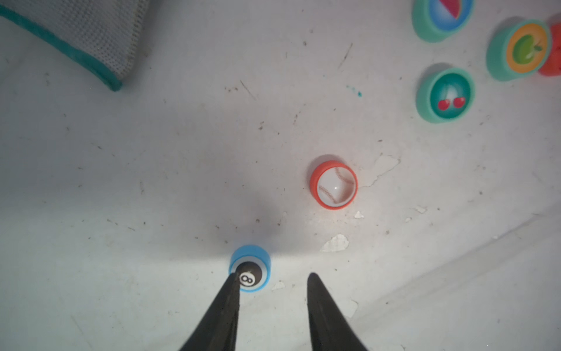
[request] Not the length, the width: how wide is the red baseball cap located at (334, 185) in mm?
[reply] ~28 mm
[request] Let me know the depth of the red baseball cap located at (334, 185). I need it in mm.
[reply] ~111 mm
[request] What's the camera depth reading for the teal cherry cap located at (446, 96) in mm?
[reply] ~104 mm
[request] What depth does the camera see the blue eight-ball cap located at (250, 269) at in mm?
[reply] ~115 mm
